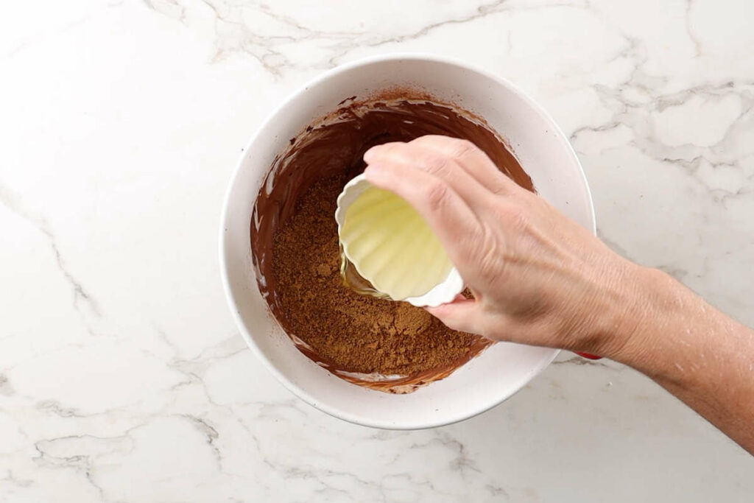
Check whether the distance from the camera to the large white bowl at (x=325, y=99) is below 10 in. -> no
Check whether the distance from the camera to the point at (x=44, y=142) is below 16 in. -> no
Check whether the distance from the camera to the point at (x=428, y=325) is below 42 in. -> yes
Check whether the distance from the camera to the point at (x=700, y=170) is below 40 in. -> yes
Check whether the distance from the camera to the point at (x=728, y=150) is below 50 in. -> yes
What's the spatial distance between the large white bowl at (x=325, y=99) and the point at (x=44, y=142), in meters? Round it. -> 0.23 m
